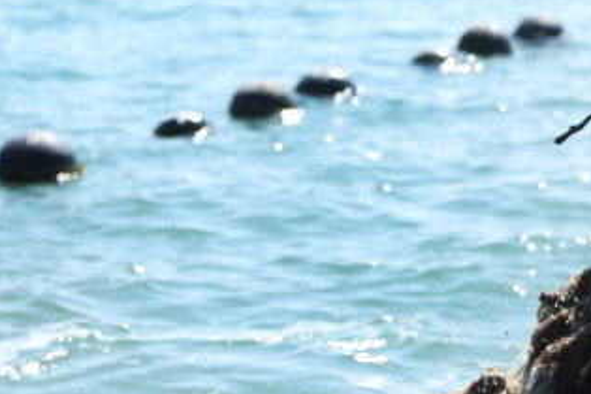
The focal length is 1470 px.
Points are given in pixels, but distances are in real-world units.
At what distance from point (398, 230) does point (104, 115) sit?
17.6 ft

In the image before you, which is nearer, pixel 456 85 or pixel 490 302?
pixel 490 302

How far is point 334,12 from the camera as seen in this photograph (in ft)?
75.3

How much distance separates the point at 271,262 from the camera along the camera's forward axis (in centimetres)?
1143

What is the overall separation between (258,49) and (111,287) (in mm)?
9766

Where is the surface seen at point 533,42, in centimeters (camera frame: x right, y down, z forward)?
(324, -210, 1993)

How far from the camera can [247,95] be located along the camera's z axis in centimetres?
1617

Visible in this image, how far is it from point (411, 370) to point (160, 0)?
1637cm

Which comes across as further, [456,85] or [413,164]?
[456,85]

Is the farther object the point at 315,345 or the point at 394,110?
the point at 394,110

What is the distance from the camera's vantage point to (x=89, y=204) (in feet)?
42.5

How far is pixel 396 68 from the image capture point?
727 inches

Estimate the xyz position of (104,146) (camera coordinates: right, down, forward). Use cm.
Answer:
(-194, -52, 1502)

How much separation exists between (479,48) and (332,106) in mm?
3197

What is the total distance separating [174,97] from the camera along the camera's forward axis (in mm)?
17358

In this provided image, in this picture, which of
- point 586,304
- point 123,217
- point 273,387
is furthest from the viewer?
point 123,217

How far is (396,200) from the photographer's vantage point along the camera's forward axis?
42.4 ft

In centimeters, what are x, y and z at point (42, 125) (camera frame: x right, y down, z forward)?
(-272, -77, 1588)

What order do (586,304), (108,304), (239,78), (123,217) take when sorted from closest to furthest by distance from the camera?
(586,304) → (108,304) → (123,217) → (239,78)

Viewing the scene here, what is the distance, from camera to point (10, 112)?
16492 millimetres

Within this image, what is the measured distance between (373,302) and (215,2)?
47.3ft

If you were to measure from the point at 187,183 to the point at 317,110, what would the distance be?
3.17 metres

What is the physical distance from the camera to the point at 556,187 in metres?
12.8
